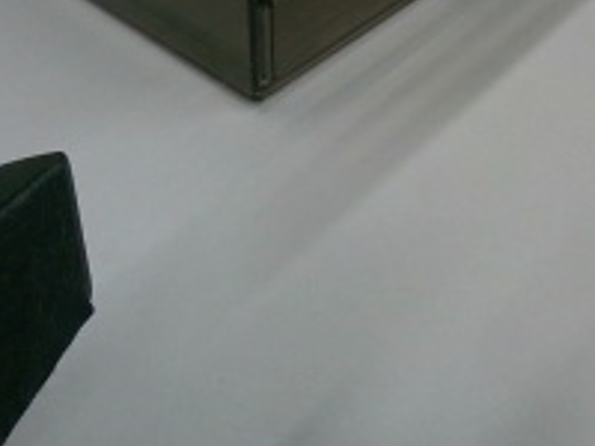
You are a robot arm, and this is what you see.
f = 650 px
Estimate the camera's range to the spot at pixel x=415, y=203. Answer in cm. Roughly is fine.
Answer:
about 18 cm
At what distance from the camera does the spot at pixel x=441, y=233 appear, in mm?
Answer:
about 170 mm
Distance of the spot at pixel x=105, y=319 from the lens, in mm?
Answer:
about 154 mm
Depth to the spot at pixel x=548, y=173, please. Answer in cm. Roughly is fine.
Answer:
about 18 cm
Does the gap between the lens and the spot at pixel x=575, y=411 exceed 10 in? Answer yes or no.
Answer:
no
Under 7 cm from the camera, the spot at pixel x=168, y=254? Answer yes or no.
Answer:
no
